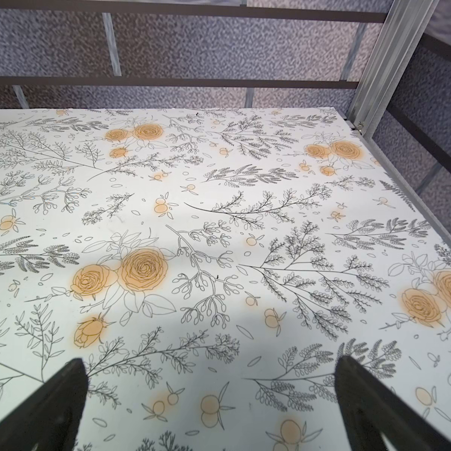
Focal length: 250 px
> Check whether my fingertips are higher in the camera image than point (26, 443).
Yes.
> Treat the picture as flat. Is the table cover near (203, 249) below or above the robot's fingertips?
Above.
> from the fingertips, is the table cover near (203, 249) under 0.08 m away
No.
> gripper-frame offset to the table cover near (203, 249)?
Left 0.006 m, then down 0.027 m, then forward 0.127 m.
